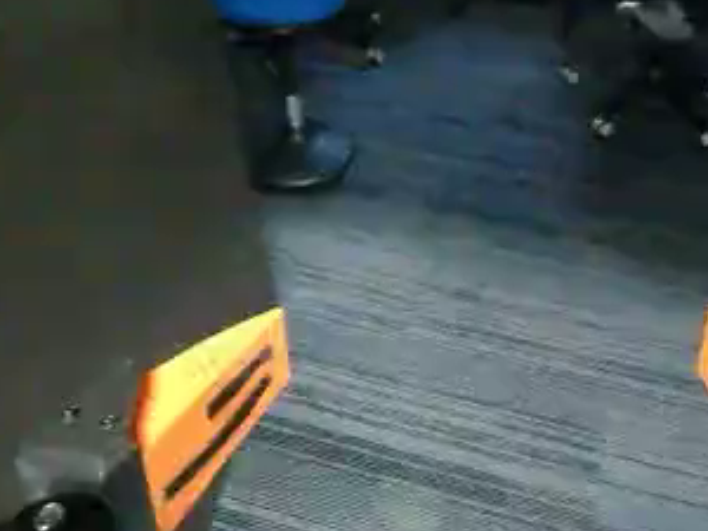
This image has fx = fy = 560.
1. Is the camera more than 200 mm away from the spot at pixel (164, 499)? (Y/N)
N
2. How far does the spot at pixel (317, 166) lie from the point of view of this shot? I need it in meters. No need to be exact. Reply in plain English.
Measured from the camera, the spot at pixel (317, 166) is 1.63 m away.
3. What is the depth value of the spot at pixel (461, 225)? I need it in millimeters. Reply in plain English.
The depth of the spot at pixel (461, 225) is 1532 mm.
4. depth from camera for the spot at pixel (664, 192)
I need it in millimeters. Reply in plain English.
The spot at pixel (664, 192) appears at a camera distance of 1566 mm.
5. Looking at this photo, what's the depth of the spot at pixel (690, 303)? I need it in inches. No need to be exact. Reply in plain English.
The distance between the lens and the spot at pixel (690, 303) is 51 in.
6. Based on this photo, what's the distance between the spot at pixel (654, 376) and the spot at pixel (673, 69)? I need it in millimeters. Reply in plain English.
Between the spot at pixel (654, 376) and the spot at pixel (673, 69), the distance is 1487 mm.
